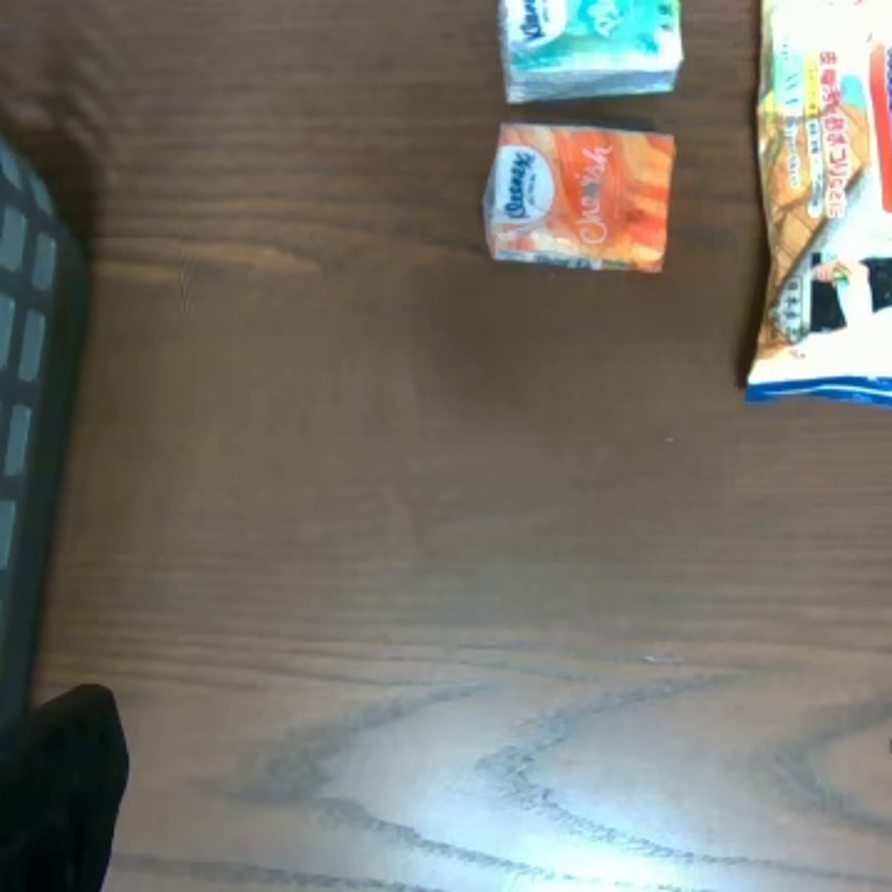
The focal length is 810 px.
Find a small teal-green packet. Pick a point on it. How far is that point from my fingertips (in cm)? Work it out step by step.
Where the fingertips would meet: at (493, 732), depth ≈ 9.5 cm
Small teal-green packet: at (585, 48), depth ≈ 33.3 cm
Ahead = object depth - fingertip depth = 33.3 - 9.5 = 23.8 cm
Right of the fingertips ≈ 3.6 cm
Down from the fingertips ≈ -20.0 cm
Straight-line distance = sqrt(ahead^2 + right^2 + down^2) = sqrt(23.8^2 + 3.6^2 + (-20.0)^2) = 31.3 cm
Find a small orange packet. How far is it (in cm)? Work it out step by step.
Pixel: (581, 182)
Opposite edges: (490, 190), (668, 205)
Size in the image = sqrt((668 - 490)^2 + (205 - 190)^2) = 179 px
Physical size ≈ 7.2 cm
Depth = focal length * physical size / size in the image = 810 * 7.2 / 179 = 32.6 cm
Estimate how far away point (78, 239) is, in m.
0.364
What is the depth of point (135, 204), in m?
0.365
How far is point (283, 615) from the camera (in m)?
0.340
